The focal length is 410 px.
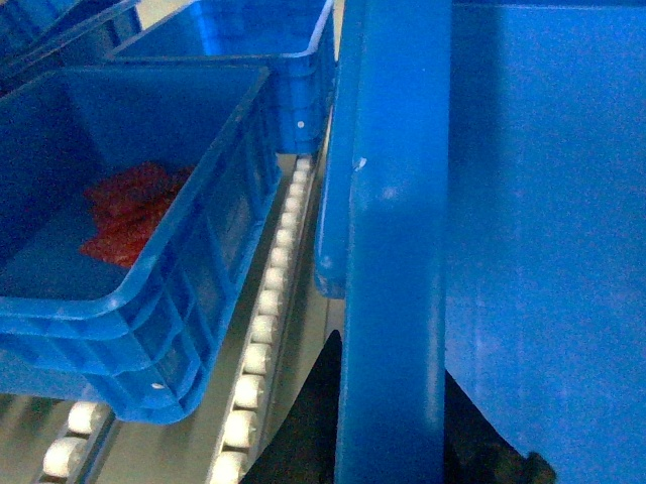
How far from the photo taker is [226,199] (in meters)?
0.43

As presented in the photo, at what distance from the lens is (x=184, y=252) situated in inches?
13.00

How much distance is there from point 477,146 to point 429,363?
21.2 centimetres

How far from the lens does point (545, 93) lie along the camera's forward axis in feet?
0.82

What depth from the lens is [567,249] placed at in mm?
227

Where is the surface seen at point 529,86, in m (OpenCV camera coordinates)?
(0.122, -0.102, 0.251)

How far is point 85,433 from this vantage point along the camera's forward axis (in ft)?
1.23

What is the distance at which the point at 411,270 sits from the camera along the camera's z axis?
6.4 cm

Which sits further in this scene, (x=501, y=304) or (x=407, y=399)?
(x=501, y=304)

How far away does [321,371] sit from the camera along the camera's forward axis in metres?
0.08

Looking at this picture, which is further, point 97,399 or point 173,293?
point 97,399

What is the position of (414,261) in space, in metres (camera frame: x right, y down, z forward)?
(0.013, 0.002, 0.064)

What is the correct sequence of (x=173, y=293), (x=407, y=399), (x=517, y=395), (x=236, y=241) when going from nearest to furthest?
(x=407, y=399) → (x=517, y=395) → (x=173, y=293) → (x=236, y=241)

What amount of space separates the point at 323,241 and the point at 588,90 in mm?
248

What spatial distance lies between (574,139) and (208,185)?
289mm

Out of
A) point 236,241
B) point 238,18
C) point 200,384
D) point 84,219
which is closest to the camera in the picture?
point 200,384

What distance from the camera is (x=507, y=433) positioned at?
0.20 meters

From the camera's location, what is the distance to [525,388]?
20.5 cm

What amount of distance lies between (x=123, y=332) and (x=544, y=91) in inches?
12.04

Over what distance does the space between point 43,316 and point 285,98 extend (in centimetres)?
47.3

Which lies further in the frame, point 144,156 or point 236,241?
point 144,156

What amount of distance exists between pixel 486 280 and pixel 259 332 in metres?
0.28

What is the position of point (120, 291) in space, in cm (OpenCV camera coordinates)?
(-13.1, 2.6, 25.3)
